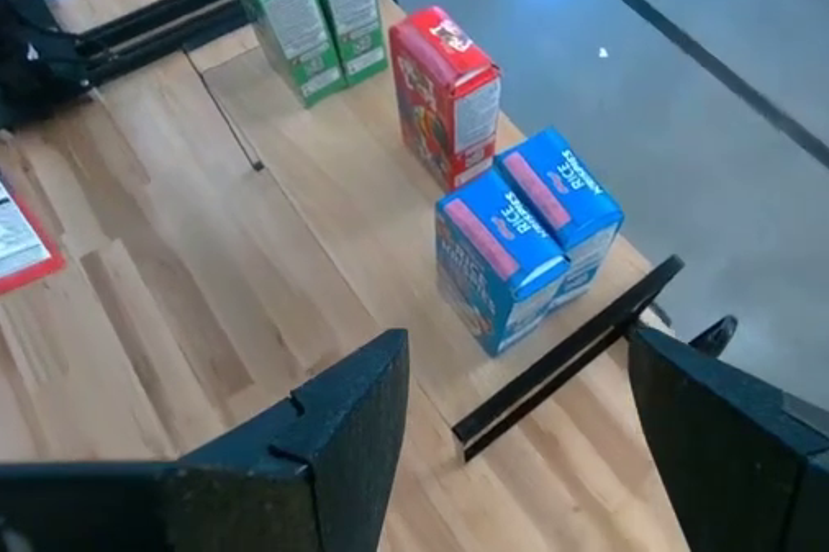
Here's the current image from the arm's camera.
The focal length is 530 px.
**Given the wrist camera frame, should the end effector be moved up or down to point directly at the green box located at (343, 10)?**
Up in the wrist-cam view.

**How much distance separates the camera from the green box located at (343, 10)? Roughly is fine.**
The green box located at (343, 10) sits about 41 cm away.

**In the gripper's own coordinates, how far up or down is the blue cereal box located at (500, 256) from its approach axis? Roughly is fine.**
For the arm to point straight at the blue cereal box located at (500, 256), its up/down shift in the tool frame is 4 cm down.

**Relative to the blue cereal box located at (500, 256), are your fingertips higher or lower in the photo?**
The fingertips are lower in the photo.

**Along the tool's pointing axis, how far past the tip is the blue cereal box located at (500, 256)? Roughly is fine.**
Approx. 16 cm.

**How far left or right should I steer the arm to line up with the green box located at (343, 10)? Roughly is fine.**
My estimate is 11 cm left.

